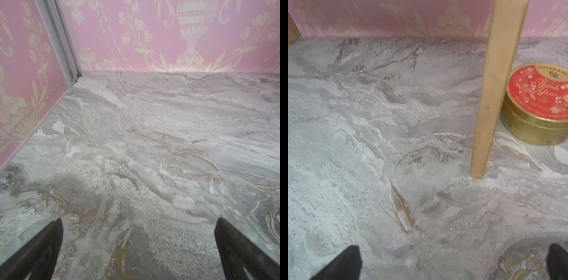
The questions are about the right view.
> Pixel (325, 227) or pixel (496, 258): which one is nearer the camera? Answer in a sentence.
Pixel (496, 258) sits closer.
> Which one's further back, pixel (515, 247) or the red-lidded gold tin at (547, 102)? Answer in a sentence.
The red-lidded gold tin at (547, 102) lies farther out.
> depth from camera for pixel (421, 2)
Use mm. Tell me briefly.
Looks like 362 mm.
> What is the true 3D distance from pixel (496, 258) to the red-lidded gold tin at (547, 102) in mm? Tell me briefly.
Looks like 157 mm.
> Give the depth of pixel (536, 29) relative to the camera. Use mm. Answer in a sentence.
It's 358 mm away.
> Let me know the depth of pixel (309, 136). Use mm. Tell me briefly.
Roughly 257 mm from the viewpoint.
> Checking: how far is pixel (542, 38) from my camera right now in mm? Answer in a sentence.
Pixel (542, 38) sits about 341 mm away.
> how far away is pixel (421, 2) from pixel (536, 29)
Use mm. Answer in a sentence.
It's about 226 mm.
